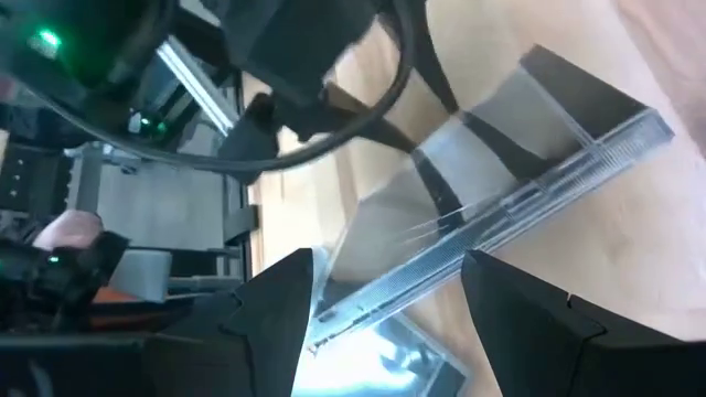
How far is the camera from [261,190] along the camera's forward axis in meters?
0.35

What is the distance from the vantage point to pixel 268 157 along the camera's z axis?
0.20 metres

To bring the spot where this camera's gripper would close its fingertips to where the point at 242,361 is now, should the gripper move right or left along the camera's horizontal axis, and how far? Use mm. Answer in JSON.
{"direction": "left", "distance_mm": 28}

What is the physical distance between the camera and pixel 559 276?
0.17 meters

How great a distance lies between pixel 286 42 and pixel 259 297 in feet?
0.33

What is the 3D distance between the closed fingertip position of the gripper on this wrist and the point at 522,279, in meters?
0.04

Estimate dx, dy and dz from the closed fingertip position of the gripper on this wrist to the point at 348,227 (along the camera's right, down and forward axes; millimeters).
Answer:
(-15, 1, 145)

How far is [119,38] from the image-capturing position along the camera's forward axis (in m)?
0.15

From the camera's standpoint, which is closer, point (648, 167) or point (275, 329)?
point (275, 329)

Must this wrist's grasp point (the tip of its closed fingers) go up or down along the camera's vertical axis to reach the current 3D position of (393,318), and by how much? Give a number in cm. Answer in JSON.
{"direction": "down", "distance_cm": 5.4}

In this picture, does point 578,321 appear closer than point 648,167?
Yes

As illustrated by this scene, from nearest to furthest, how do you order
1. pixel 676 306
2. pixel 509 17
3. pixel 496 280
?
pixel 496 280, pixel 676 306, pixel 509 17

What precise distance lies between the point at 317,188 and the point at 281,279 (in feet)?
0.71

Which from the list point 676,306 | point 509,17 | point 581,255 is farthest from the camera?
point 509,17

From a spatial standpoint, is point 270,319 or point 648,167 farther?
point 648,167

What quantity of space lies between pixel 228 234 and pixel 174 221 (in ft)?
7.12

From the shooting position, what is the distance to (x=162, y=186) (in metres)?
2.53

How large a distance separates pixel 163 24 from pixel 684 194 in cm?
23.6

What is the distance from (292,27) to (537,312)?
0.12m

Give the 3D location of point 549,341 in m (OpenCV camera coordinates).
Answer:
(0.036, 0.026, 0.065)

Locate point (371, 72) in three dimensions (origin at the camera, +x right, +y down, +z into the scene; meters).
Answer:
(0.014, -0.100, 0.279)

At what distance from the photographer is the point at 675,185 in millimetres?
145

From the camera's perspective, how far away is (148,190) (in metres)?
2.71

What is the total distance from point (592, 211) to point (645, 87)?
59mm

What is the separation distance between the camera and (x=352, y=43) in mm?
140

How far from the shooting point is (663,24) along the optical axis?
0.520ft

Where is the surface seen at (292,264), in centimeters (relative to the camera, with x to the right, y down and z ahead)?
(-1.6, 1.6, 9.2)
